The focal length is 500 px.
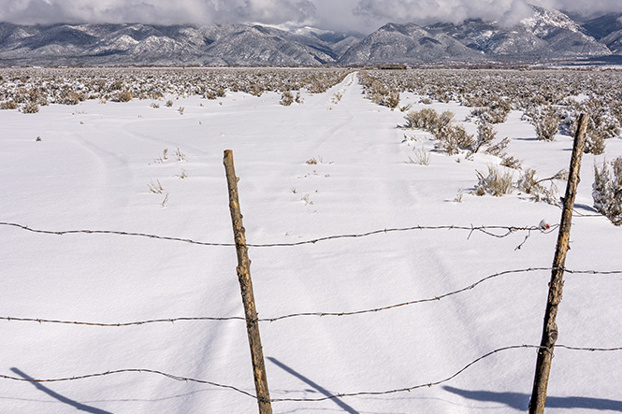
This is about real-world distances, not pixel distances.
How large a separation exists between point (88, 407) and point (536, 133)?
1390 cm

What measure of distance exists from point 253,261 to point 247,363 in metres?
1.95

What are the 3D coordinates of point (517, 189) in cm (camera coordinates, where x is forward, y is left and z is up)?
(819, -341, 32)

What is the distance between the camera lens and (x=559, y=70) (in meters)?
76.4

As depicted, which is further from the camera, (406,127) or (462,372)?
(406,127)

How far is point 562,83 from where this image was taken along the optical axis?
122 ft

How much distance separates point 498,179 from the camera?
7.73 m

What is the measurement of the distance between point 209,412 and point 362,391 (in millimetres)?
1046

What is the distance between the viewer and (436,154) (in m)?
11.3

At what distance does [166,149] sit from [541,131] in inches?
386

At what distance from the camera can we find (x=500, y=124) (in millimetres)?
16812

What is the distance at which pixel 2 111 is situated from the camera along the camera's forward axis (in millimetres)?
19497

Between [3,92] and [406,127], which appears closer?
[406,127]

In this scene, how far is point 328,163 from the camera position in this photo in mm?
10440

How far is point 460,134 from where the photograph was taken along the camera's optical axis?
11593mm

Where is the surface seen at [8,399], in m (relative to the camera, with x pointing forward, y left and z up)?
(3.54, 2.05, -1.29)

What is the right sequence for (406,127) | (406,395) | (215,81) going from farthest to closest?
(215,81), (406,127), (406,395)

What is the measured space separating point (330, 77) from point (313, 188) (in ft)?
169

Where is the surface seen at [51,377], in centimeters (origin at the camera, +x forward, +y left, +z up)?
(380, 190, -123)

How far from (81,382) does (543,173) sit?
28.8ft

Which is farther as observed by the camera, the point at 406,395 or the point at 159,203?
the point at 159,203

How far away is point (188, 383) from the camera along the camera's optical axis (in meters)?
3.74

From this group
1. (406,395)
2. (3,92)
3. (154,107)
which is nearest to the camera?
(406,395)
